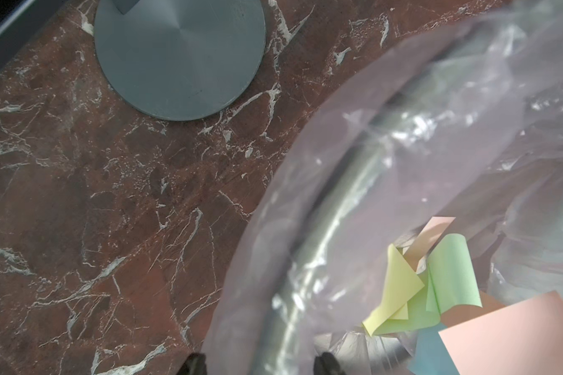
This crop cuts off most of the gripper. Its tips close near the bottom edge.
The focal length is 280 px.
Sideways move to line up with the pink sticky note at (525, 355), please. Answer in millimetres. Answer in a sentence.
Lining my fingers up with the pink sticky note at (525, 355) takes a sideways move of 162 mm right.
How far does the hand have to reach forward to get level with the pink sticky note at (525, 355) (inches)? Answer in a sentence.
To be level with the pink sticky note at (525, 355), the gripper must still advance 2.0 in.
